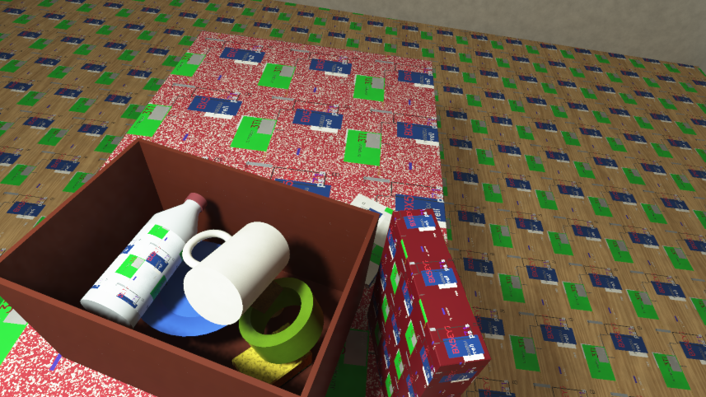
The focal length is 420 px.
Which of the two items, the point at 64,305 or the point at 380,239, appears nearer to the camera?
the point at 64,305

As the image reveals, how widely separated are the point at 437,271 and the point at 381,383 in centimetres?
26.4

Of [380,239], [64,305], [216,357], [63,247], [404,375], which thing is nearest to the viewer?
[64,305]

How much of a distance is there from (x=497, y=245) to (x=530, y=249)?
0.493 ft

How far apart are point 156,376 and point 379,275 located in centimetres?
31.0

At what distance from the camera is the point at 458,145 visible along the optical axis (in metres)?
2.331

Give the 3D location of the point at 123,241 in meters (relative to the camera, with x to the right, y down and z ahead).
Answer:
(-0.360, 0.068, 0.658)

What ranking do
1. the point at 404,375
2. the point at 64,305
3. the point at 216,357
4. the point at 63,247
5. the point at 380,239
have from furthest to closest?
the point at 380,239
the point at 216,357
the point at 63,247
the point at 404,375
the point at 64,305

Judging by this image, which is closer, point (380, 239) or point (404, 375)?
point (404, 375)

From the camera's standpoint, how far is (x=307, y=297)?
1.916ft

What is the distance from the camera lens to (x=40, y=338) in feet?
2.062

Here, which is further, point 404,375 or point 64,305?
point 404,375

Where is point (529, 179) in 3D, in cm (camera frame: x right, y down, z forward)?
(92.4, -9.7, 218.8)

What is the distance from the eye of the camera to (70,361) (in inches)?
24.02

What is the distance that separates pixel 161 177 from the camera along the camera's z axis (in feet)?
2.193

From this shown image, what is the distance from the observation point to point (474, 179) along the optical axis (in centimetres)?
215.2

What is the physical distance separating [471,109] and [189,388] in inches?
95.33

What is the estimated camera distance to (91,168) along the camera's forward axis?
6.403 ft

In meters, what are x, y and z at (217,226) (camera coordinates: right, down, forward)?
(-0.232, 0.047, 0.714)

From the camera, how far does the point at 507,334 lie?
157.2cm

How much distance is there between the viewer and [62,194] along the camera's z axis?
1.829 m

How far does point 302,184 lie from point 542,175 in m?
1.732

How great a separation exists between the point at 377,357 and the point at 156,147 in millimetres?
458
